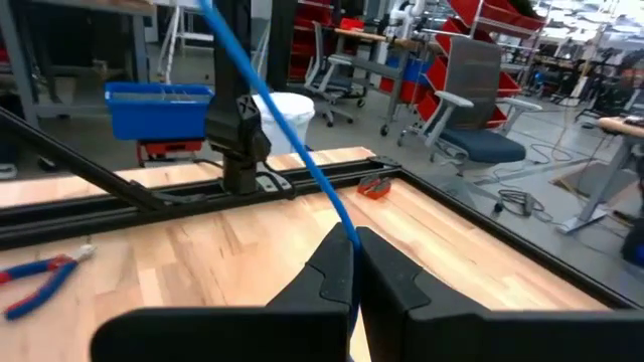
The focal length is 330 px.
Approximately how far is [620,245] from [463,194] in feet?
3.430

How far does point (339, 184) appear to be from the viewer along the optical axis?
2.122 feet

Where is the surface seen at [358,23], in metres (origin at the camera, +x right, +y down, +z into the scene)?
(0.409, -1.851, 3.766)

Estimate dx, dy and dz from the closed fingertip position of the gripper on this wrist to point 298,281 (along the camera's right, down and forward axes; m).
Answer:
(-0.016, 0.002, -0.042)

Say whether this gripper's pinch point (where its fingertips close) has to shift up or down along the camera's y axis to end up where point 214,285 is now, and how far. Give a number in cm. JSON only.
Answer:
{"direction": "down", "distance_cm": 10.2}

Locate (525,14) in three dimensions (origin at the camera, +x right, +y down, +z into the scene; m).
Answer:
(1.819, -1.515, 2.898)

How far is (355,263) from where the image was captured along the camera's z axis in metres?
0.083

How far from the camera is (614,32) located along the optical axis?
454.6 cm

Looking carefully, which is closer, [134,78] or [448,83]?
[448,83]

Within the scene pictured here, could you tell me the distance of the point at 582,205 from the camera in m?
2.642

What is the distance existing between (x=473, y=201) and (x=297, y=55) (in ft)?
10.407

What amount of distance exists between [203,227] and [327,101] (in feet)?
11.397

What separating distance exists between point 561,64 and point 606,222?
3601mm

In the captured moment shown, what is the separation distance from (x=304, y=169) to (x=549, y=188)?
302.1 cm

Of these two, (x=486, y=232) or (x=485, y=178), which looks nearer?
(x=486, y=232)

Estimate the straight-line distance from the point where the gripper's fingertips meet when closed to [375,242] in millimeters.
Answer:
20

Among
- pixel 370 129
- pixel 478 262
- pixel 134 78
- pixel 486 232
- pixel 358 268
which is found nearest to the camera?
pixel 358 268

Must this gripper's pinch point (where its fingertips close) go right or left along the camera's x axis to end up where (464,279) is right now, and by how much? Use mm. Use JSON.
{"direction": "right", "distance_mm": 188}

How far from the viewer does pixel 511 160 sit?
1.953m

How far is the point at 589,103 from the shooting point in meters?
4.916

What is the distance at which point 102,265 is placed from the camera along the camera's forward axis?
1.259 ft

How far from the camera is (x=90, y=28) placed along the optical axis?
2.570 m

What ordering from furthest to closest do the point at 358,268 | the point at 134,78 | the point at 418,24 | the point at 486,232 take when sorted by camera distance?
the point at 418,24 → the point at 134,78 → the point at 486,232 → the point at 358,268

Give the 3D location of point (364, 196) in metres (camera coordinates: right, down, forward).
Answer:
(0.080, 0.027, 0.634)

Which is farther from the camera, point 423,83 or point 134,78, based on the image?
point 423,83

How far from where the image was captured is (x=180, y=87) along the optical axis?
191.0 centimetres

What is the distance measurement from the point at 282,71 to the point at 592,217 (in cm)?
366.4
